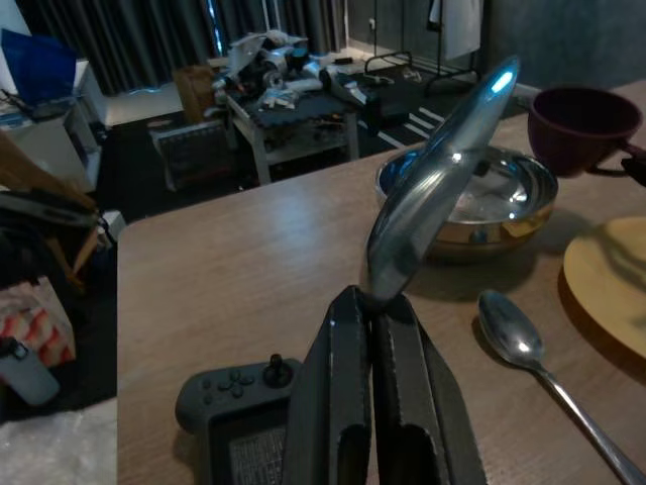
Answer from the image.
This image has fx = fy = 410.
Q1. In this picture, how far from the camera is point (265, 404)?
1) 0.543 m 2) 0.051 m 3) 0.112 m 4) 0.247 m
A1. 4)

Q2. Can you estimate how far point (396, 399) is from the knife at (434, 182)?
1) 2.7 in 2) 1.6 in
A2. 2)

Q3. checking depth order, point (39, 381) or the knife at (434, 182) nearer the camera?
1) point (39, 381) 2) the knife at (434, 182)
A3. 2)

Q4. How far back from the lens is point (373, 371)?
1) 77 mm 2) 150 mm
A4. 1)

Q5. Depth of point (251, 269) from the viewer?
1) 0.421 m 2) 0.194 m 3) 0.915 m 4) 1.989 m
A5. 1)

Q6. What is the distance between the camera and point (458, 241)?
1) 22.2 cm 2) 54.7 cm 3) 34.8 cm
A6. 3)

